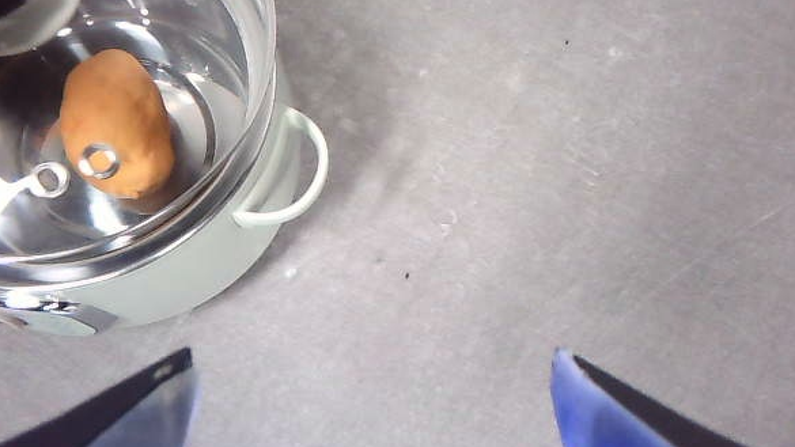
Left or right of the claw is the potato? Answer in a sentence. Relative to the gripper, the potato is on the left.
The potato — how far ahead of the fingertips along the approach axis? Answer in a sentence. Along the tool axis, the potato sits beyond the tool tip by 24.7 centimeters.
